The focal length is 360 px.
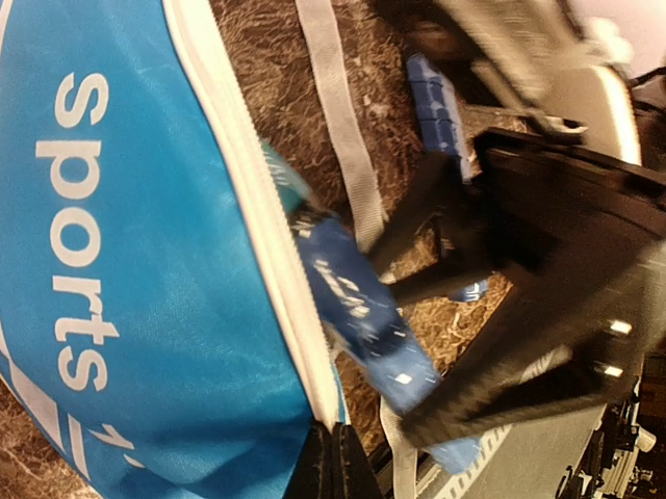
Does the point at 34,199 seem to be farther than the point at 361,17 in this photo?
No

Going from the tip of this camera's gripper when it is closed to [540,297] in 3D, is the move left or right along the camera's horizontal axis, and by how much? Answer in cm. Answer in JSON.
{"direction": "right", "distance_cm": 4.9}

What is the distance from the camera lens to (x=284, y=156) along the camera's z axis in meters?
0.16

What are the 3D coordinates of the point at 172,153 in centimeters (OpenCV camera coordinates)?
(-3.4, -2.2, 7.4)

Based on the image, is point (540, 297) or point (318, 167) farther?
point (318, 167)

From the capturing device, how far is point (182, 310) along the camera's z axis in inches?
3.13

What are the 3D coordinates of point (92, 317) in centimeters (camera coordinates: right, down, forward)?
(-5.9, 1.7, 7.7)

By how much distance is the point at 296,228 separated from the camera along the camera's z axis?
114 millimetres

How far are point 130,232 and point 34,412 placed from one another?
0.223ft

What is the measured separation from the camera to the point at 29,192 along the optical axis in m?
0.07

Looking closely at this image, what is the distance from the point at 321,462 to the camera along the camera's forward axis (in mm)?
72

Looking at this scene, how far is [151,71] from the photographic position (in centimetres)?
7.0

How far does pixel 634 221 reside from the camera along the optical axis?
0.06 metres

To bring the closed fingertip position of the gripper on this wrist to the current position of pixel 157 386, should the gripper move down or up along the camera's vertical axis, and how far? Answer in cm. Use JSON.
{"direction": "up", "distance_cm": 1.9}

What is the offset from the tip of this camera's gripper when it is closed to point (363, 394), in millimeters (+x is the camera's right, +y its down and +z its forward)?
(18, 22, 85)

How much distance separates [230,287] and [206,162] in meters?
0.03

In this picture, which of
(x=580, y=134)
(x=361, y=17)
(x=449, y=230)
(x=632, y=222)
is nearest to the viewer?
(x=632, y=222)

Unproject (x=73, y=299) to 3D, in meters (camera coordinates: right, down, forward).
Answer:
(-0.064, 0.013, 0.075)

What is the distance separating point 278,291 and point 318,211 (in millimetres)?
48

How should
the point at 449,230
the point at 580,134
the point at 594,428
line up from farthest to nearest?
the point at 594,428 > the point at 449,230 > the point at 580,134

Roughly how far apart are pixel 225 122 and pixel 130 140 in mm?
24

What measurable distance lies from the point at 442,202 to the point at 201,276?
0.10m

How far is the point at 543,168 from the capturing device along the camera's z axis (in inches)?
3.88

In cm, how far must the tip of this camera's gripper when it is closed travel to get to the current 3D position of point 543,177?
10.2

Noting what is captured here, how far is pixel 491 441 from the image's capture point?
0.25 m

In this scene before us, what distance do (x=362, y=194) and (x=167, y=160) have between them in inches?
4.72

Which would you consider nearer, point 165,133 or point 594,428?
point 165,133
